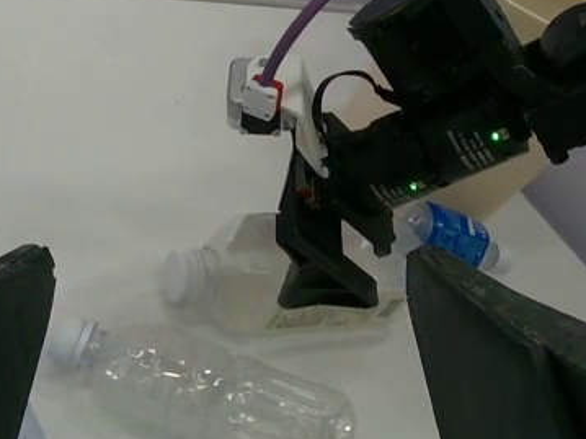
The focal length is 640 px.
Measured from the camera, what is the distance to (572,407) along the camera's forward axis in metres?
0.077

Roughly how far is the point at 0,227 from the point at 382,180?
0.292 metres

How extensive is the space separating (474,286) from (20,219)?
44.8cm

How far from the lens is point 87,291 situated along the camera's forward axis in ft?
1.565

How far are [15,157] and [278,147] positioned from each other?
0.284 meters

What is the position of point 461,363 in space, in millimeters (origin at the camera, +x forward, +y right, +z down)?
(116, 29, 25)

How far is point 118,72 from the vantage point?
2.160 feet

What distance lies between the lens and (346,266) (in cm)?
40.3

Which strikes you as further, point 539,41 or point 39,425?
point 39,425

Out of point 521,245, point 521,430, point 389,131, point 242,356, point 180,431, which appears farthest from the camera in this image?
point 521,245

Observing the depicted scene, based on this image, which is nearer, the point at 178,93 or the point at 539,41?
the point at 539,41

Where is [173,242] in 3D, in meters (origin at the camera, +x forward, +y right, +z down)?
(0.548, -0.103, 0.019)

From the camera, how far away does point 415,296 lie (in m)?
0.147

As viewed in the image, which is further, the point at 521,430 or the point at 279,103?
the point at 279,103

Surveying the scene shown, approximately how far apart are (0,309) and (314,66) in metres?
0.781

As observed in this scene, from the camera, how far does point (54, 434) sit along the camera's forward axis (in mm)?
403

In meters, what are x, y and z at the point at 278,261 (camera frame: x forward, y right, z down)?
(0.508, -0.012, 0.033)

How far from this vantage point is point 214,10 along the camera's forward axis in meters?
0.837

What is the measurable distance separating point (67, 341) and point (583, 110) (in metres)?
0.335

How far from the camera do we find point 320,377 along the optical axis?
531 mm

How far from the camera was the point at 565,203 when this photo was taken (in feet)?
2.975

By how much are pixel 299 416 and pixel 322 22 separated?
2.115ft

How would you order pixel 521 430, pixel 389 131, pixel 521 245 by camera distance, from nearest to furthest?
pixel 521 430 → pixel 389 131 → pixel 521 245
